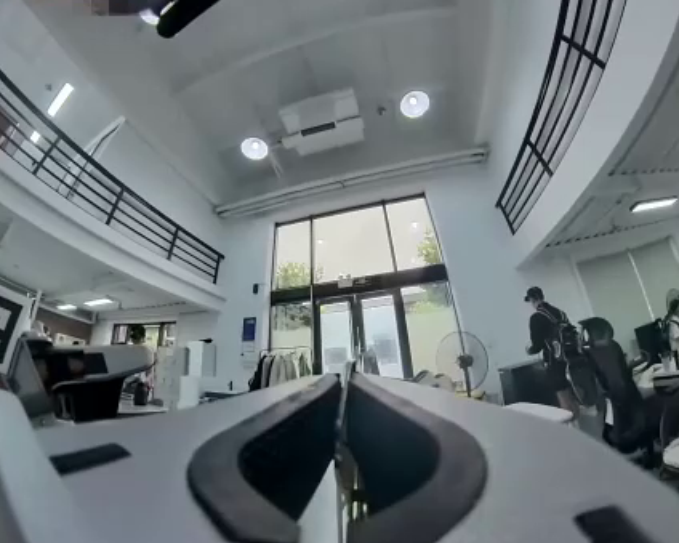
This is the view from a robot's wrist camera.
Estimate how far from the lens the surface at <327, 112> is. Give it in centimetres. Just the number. 389.6
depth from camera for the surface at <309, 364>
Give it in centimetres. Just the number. 411.0
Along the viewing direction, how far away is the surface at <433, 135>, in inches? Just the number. 200.0
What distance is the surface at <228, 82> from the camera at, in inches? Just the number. 148.2
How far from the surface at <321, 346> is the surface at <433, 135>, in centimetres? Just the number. 542.7
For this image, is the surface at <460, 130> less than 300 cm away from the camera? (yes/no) no
